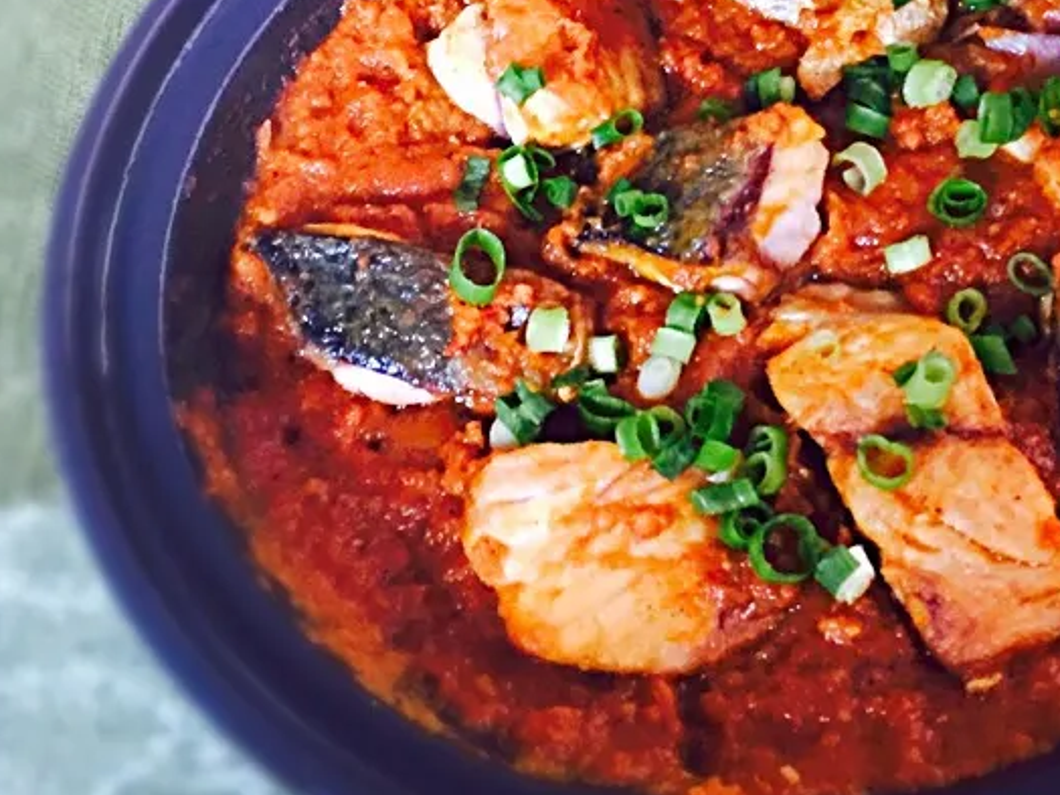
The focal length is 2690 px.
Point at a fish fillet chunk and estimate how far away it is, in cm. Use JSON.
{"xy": [609, 565], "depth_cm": 46.4}
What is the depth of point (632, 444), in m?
0.478
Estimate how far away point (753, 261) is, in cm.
50.5
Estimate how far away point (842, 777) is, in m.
0.437
